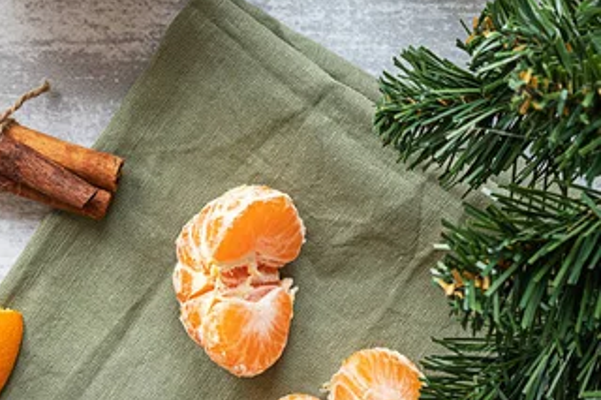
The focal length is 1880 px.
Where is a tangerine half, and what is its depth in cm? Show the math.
Position in the image: (239, 276)
Edge pixels: (233, 374), (246, 186)
Apparent size = √((246 - 233)² + (374 - 186)²) = 188 px
Actual size ≈ 7.1 cm
Depth = focal length × actual size / apparent size = 1880 × 7.1 / 188 = 71.0 cm
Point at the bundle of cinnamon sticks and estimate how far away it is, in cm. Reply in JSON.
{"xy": [14, 158], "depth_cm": 72.8}
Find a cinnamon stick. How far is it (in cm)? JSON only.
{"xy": [10, 158], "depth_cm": 72.8}
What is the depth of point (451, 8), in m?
0.742
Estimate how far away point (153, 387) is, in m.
0.732
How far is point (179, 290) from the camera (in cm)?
71.5
